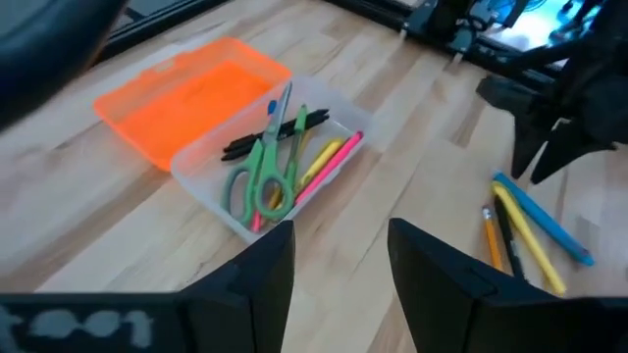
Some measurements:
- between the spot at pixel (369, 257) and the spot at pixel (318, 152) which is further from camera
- the spot at pixel (318, 152)
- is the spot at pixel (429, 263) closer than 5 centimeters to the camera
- no
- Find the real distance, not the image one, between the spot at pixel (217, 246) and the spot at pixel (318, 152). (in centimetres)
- 16.1 centimeters
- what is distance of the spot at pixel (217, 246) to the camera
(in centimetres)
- 31.0 centimeters
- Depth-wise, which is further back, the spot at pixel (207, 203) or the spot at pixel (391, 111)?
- the spot at pixel (391, 111)
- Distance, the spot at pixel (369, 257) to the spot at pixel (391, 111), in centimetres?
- 23.0 centimeters
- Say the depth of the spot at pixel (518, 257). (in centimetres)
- 33.6 centimeters
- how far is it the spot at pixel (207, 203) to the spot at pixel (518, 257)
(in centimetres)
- 32.8 centimeters
